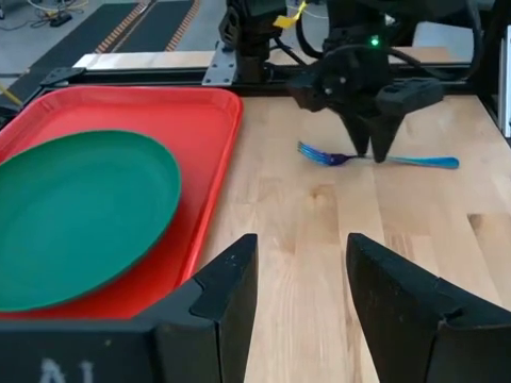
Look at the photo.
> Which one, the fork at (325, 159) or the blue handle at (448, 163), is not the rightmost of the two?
the fork
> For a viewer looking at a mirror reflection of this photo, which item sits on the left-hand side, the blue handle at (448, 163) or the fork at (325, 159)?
the blue handle
